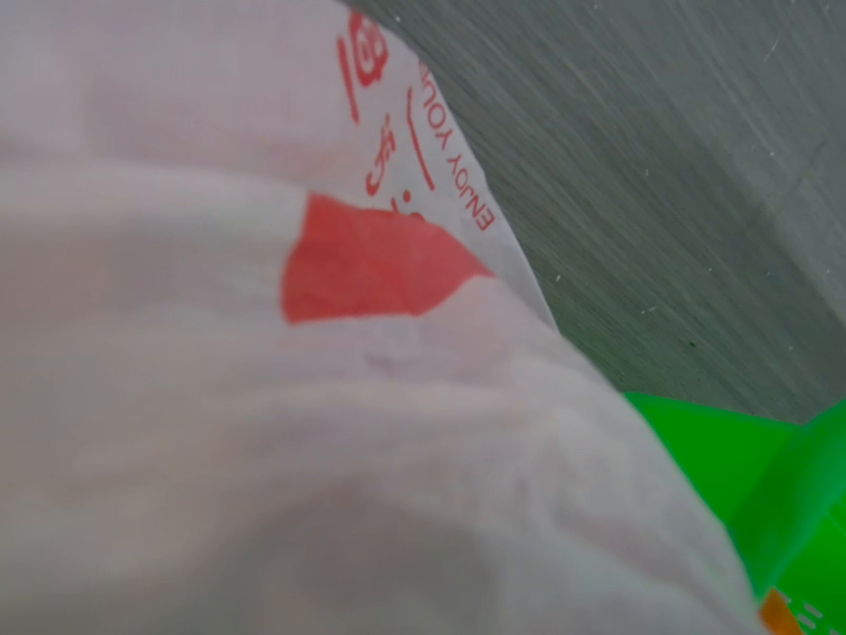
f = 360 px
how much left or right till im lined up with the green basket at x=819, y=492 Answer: right 9.4 cm
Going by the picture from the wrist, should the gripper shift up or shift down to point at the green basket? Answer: up
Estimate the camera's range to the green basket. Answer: ~8.2 cm
